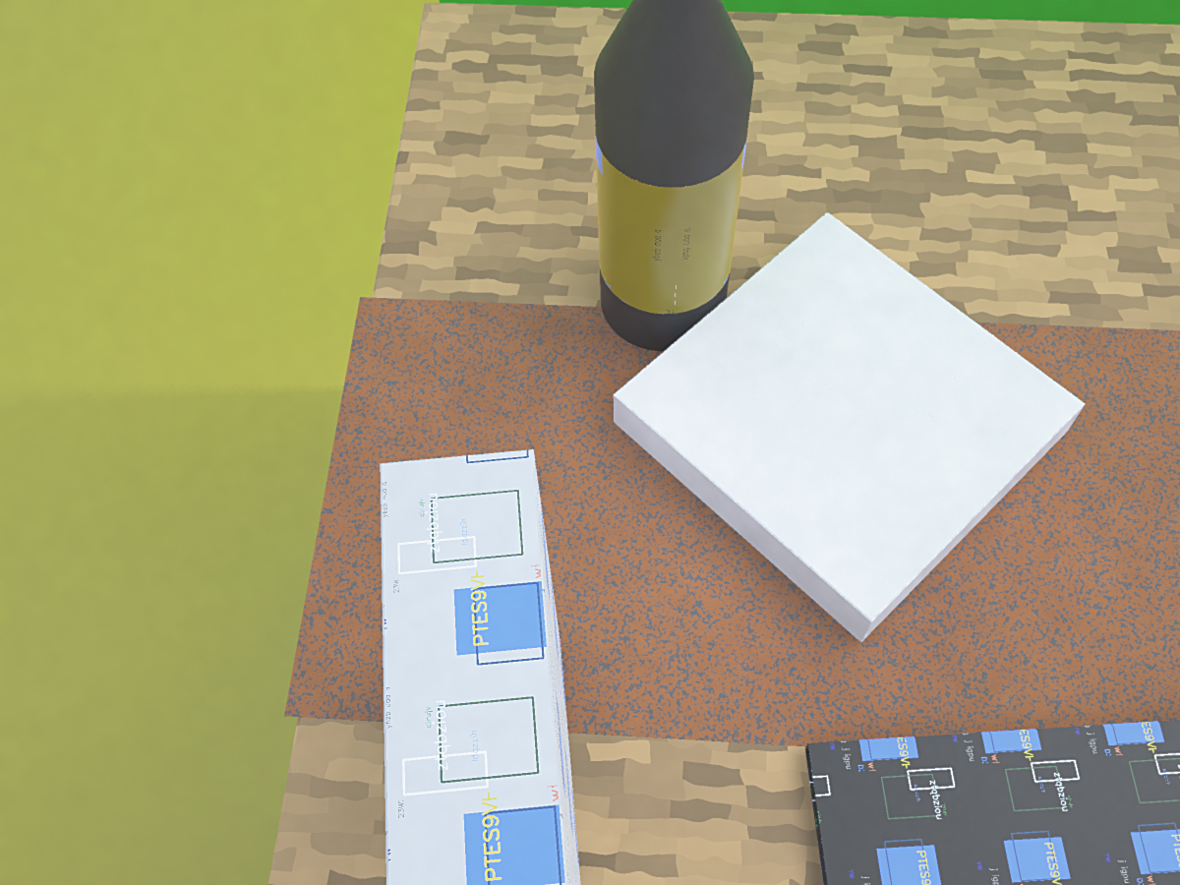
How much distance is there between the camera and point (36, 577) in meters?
1.458

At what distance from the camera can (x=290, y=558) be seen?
1.462 m

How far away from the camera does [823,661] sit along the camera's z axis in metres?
0.654

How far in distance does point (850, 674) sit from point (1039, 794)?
0.346 feet

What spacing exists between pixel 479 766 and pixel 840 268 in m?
0.421

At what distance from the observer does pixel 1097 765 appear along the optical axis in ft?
2.011

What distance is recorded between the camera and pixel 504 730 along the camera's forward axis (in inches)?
16.32

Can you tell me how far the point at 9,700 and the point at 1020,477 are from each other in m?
1.153

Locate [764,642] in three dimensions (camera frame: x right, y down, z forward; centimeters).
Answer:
(9.1, 10.5, 65.9)

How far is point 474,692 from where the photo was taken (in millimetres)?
421

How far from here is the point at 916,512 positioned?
2.151ft

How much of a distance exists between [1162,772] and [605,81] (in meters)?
0.426

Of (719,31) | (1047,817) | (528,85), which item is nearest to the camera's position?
(719,31)

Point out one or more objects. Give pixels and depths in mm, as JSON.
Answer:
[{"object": "box", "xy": [845, 420], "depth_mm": 682}]

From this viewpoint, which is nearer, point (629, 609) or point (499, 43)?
point (629, 609)

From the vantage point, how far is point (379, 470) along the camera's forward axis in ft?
2.335

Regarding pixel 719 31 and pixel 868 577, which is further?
pixel 868 577

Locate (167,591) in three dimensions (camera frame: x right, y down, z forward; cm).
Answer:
(-48.5, 17.1, 144.6)
